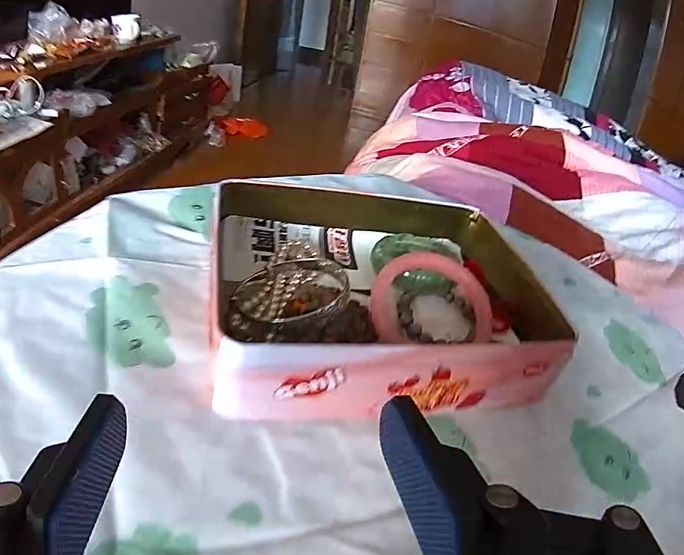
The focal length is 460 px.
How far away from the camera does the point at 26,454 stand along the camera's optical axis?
14.5cm

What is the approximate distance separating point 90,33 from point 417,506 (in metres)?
1.484

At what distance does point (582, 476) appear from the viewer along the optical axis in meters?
0.210

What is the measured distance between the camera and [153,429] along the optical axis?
180 mm

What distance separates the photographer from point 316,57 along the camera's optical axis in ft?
13.695

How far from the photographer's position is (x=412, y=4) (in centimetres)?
258.5

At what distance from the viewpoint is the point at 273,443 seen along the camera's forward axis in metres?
0.193

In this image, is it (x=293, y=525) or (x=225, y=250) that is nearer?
(x=293, y=525)

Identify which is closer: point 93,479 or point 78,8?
point 93,479

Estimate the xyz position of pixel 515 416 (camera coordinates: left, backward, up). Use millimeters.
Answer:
(-101, -240, -77)

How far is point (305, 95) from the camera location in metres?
3.259

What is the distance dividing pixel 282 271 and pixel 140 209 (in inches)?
4.64

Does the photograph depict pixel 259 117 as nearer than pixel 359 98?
Yes

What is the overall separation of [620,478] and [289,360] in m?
0.204

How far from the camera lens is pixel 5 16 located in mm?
944

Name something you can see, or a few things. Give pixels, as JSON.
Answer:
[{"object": "pink tin", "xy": [389, 392]}, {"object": "pink bangle", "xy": [430, 295]}]

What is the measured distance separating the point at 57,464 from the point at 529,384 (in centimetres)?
22.9

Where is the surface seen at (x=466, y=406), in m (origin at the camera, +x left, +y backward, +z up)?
(-0.068, -0.232, -0.067)
